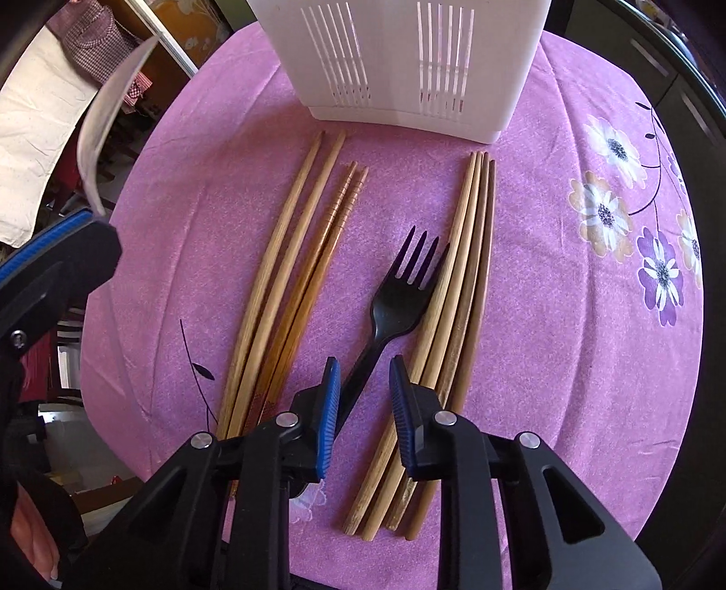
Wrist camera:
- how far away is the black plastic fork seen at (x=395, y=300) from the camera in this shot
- Around 140 mm.
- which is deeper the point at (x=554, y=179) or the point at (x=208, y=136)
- the point at (x=208, y=136)
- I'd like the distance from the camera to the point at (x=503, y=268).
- Looks like 135 mm.
